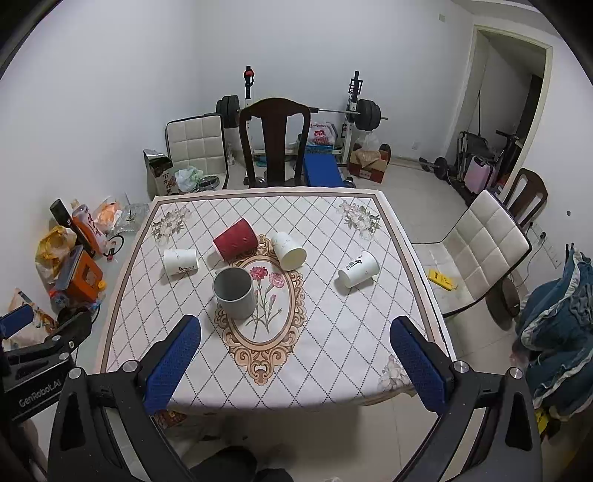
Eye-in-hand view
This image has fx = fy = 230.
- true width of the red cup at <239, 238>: 73 millimeters
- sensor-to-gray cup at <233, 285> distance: 486 millimeters
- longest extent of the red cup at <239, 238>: 108 millimeters
